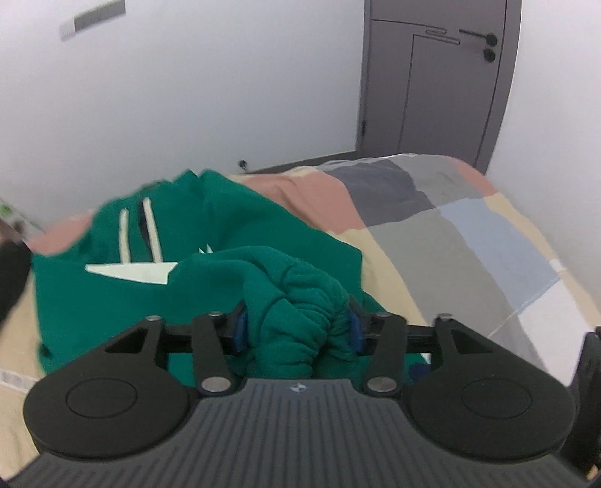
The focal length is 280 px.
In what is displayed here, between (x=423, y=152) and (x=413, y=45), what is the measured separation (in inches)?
21.66

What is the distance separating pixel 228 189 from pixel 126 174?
1333 millimetres

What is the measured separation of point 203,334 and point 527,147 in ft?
3.653

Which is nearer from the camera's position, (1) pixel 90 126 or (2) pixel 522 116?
(2) pixel 522 116

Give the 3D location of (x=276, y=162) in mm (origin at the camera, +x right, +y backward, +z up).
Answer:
(-149, -1710, 471)

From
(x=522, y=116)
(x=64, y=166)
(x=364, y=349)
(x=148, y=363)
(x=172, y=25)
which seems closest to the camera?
(x=148, y=363)

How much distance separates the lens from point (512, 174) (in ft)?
2.685

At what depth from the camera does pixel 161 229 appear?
1.399 feet

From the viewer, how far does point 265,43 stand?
118.9cm

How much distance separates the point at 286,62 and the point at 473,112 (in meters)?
0.973

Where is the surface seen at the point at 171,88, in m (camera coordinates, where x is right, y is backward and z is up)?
(-0.656, -1.183, 0.766)

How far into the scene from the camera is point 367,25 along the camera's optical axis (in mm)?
1231

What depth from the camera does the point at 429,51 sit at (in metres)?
0.959

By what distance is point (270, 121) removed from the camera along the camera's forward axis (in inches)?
59.48

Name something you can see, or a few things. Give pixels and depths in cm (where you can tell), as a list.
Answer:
- green zip hoodie [112,300]
- patchwork quilt [450,244]: 44.9 cm
- grey door [431,82]: 103.5 cm
- bunched sleeve cuff [296,296]

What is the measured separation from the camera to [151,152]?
1367 millimetres

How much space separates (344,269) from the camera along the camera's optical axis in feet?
1.214

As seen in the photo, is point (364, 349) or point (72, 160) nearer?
point (364, 349)
